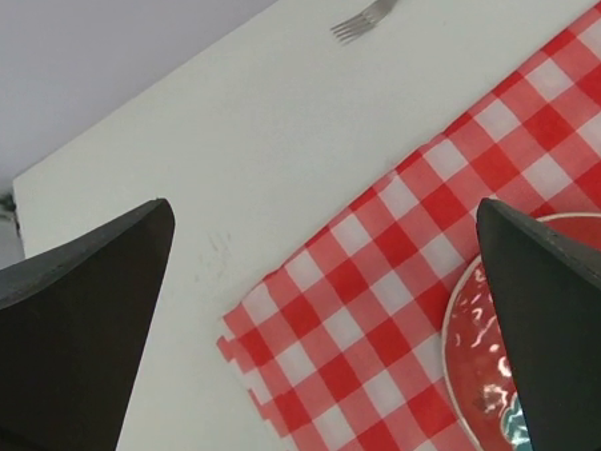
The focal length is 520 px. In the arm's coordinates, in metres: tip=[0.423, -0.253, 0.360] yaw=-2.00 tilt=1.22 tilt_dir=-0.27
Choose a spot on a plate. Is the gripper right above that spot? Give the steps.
Plate: at (477, 374)
Spot straight below the gripper: (480, 277)
Gap right in the image ≈ -0.006 m
Gap up in the image ≈ -0.075 m
Image right, in the arm's axes = (cos(yaw), sin(yaw)) = (cos(-2.00), sin(-2.00)) = (-0.416, -0.909)
Image up, in the arm's axes = (-sin(yaw), cos(yaw)) = (0.909, -0.416)
Move = gap right · image right + gap up · image up = -0.006 · (-0.416, -0.909) + (-0.075) · (0.909, -0.416) = (-0.066, 0.037) m
New position = tip + move = (0.423, -0.253) + (-0.066, 0.037) = (0.357, -0.216) m
Length of the move = √((-0.066)² + 0.037²) = 0.076 m
Lined up (within 0.02 m)? 0.076 ≥ 0.02, so no
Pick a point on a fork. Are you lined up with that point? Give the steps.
Fork: at (347, 31)
Spot straight below the gripper: (480, 277)
Gap right in the image ≈ -0.116 m
Gap up in the image ≈ 0.257 m
Image right, in the arm's axes = (cos(yaw), sin(yaw)) = (cos(-2.00), sin(-2.00)) = (-0.416, -0.909)
Image up, in the arm's axes = (-sin(yaw), cos(yaw)) = (0.909, -0.416)
Move = gap right · image right + gap up · image up = -0.116 · (-0.416, -0.909) + 0.257 · (0.909, -0.416) = (0.282, -0.001) m
New position = tip + move = (0.423, -0.253) + (0.282, -0.001) = (0.705, -0.254) m
Length of the move = √(0.282² + (-0.001)²) = 0.282 m
Lined up (within 0.02 m)? 0.282 ≥ 0.02, so no
